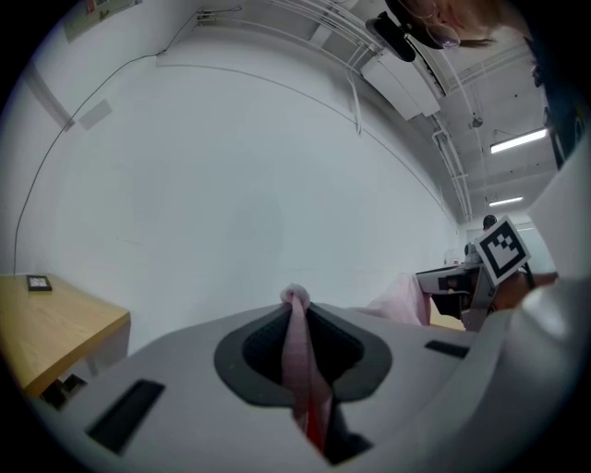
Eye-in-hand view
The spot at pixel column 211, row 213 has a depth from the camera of 46 cm.
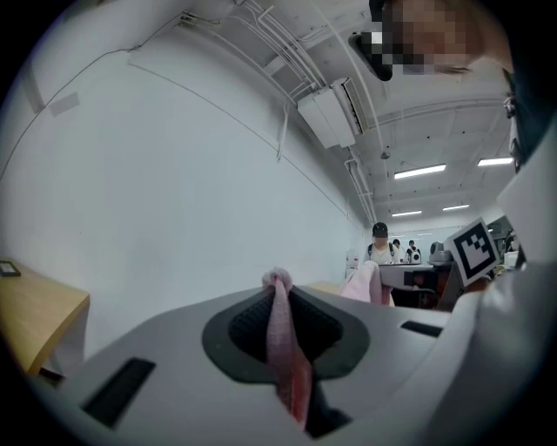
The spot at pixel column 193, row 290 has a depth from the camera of 60 cm.
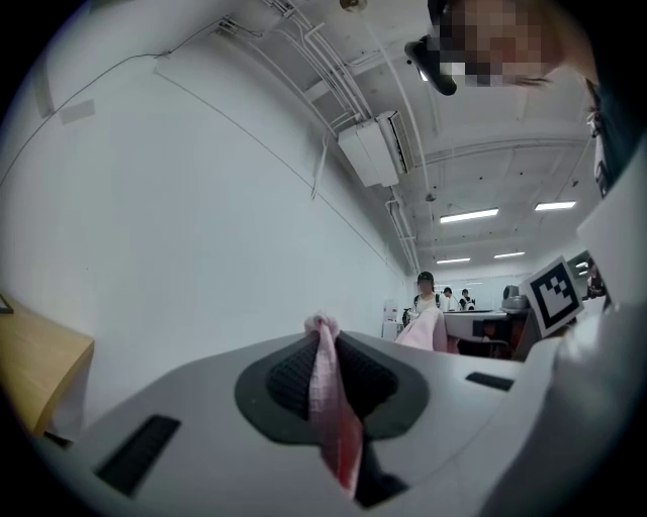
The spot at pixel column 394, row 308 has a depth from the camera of 248 cm.
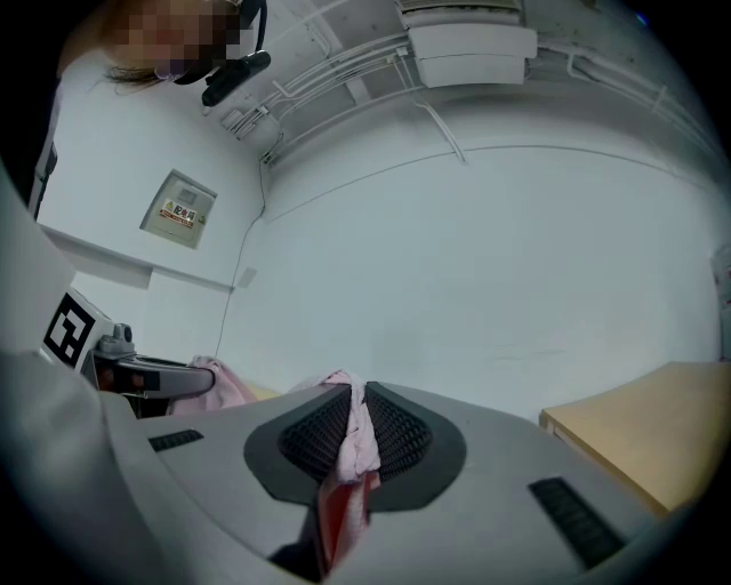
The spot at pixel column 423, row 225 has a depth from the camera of 75 cm.
